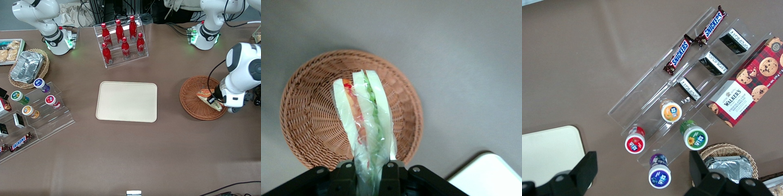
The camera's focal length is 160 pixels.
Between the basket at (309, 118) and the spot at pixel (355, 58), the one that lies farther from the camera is the basket at (309, 118).
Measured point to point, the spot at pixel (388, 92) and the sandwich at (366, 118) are 20.7 cm apart.
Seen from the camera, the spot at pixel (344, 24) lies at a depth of 32.3 cm.
